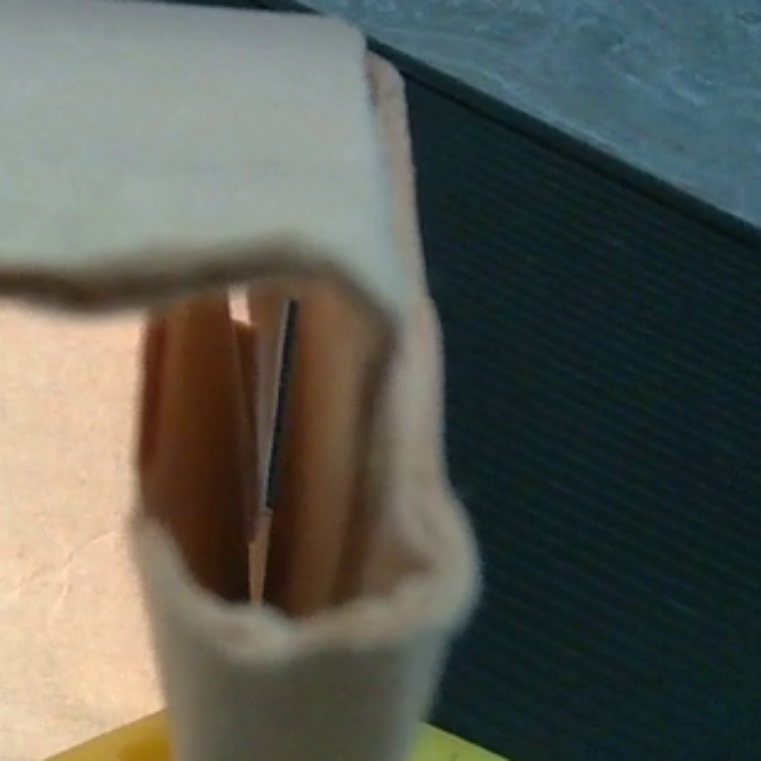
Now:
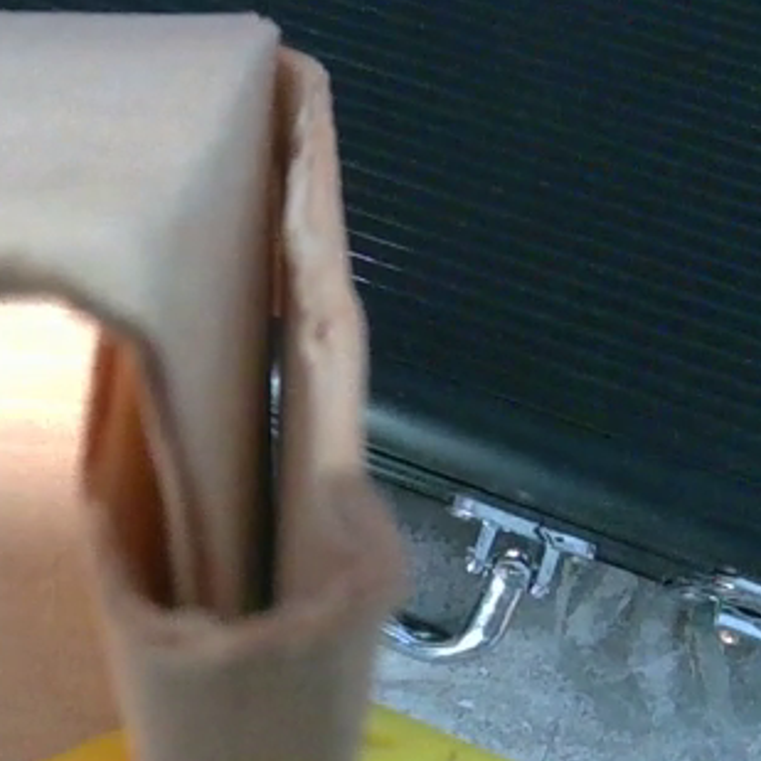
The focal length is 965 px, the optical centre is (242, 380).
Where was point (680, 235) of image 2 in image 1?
[514, 546]
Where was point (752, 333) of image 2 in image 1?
[565, 642]
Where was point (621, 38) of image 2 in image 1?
[480, 367]
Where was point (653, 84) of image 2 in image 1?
[502, 411]
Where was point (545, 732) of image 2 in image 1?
out of view
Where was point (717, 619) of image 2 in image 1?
out of view
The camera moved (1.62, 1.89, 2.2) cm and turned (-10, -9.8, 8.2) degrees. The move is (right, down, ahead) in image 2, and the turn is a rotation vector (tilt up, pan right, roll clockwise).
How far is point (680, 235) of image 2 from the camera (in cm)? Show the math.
In image 1: (514, 546)
Lens distortion: small
With the camera's turn undone = (514, 546) rotated by (10, 9.8, -8.2) degrees = (709, 327)
Disparity in y = 327 - 235 = 92 px
Pixels from centre = 327 - 380 = -53 px
Depth = (focal length · move down - pixels from centre · move ahead) / disparity = (965 · 1.89 - (-53) · 2.2) / 92 = (1823.85 - (-116.6)) / 92 = 1940.45 / 92 = 21.1 cm
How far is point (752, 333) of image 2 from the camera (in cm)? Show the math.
In image 1: (565, 642)
Lens distortion: small
With the camera's turn undone = (565, 642) rotated by (10, 9.8, -8.2) degrees = (774, 418)
Disparity in y = 418 - 333 = 85 px
Pixels from centre = 418 - 380 = 38 px
Depth = (focal length · move down - pixels from centre · move ahead) / disparity = (965 · 1.89 - 38 · 2.2) / 85 = (1823.85 - 83.6) / 85 = 1740.25 / 85 = 20.5 cm
